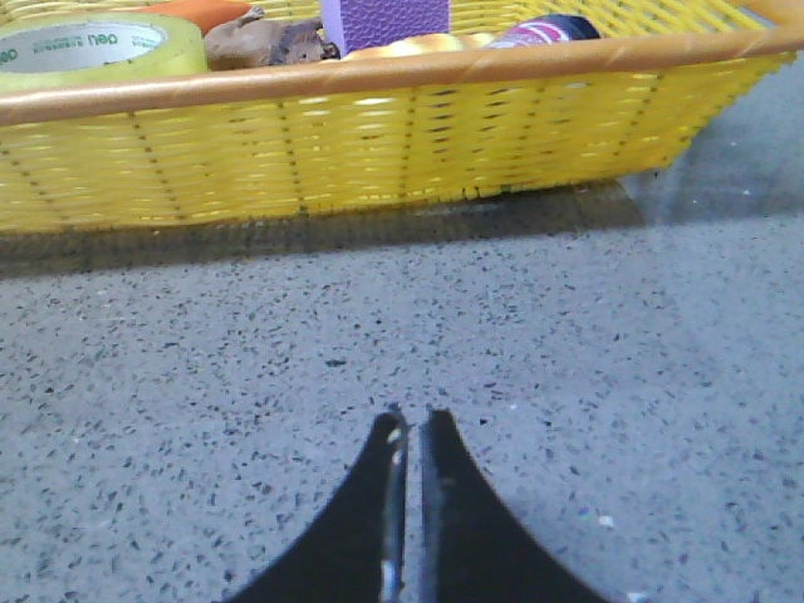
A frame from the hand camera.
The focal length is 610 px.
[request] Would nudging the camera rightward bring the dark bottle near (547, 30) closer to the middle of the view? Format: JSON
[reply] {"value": "yes"}
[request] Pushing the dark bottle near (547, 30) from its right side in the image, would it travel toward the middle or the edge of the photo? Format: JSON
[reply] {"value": "the middle"}
